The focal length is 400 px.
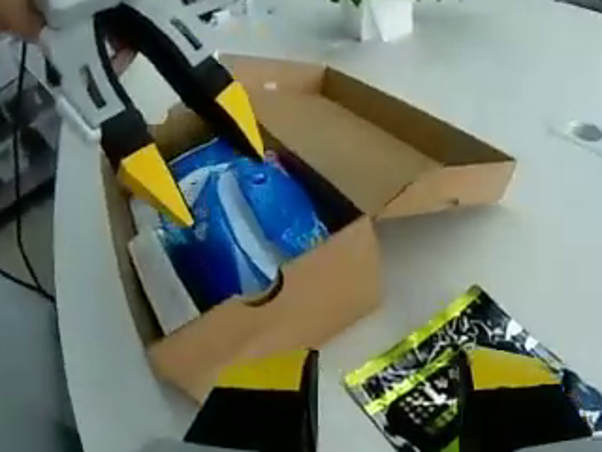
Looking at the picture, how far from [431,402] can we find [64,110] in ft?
0.885

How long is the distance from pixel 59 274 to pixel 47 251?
1.821 meters

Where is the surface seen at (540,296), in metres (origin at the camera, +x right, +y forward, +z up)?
(0.175, 0.254, -0.058)

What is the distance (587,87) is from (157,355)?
602mm

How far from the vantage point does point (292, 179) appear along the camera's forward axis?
11.96 inches

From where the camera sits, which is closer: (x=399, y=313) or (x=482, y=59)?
(x=399, y=313)

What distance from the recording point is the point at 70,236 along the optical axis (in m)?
0.450

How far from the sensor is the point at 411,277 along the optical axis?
302 millimetres

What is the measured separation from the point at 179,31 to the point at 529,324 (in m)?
0.301

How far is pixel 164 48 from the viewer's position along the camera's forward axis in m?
0.208

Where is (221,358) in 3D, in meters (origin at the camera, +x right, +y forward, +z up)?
(-0.051, 0.228, -0.080)

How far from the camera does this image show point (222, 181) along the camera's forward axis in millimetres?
301

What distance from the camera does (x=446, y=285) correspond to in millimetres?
287

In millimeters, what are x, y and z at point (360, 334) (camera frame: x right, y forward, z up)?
(40, 278, -79)

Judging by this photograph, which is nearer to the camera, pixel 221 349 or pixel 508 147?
pixel 221 349

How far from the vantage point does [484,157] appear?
1.053 ft

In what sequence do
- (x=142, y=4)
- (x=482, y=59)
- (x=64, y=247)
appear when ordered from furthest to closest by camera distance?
(x=482, y=59), (x=64, y=247), (x=142, y=4)

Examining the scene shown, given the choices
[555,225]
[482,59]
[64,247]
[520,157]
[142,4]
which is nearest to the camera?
[142,4]

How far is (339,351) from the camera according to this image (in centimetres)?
27.3

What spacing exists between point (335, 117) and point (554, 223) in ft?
0.873

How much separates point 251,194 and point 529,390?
0.795ft

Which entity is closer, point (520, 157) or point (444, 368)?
point (444, 368)

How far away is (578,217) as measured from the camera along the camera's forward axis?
0.291 m
